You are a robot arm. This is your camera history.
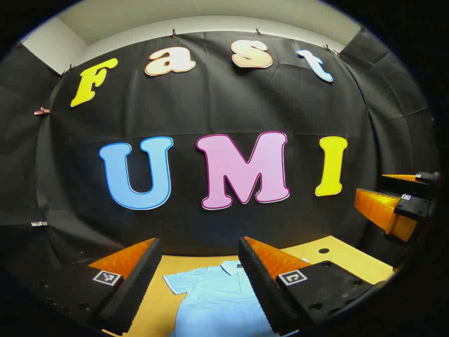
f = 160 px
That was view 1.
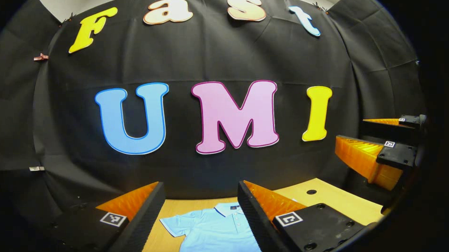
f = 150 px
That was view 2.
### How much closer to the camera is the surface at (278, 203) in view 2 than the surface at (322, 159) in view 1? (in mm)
538mm

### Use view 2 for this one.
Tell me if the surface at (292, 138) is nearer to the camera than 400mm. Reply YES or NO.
NO

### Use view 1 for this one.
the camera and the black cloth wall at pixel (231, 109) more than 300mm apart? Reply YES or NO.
YES

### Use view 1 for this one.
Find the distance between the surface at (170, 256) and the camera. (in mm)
676mm

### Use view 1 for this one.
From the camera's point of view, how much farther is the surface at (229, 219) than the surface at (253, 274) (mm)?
535mm

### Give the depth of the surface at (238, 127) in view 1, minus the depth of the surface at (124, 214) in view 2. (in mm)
537mm

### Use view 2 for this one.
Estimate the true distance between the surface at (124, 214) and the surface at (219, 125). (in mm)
538mm

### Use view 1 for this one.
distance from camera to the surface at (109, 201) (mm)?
563mm

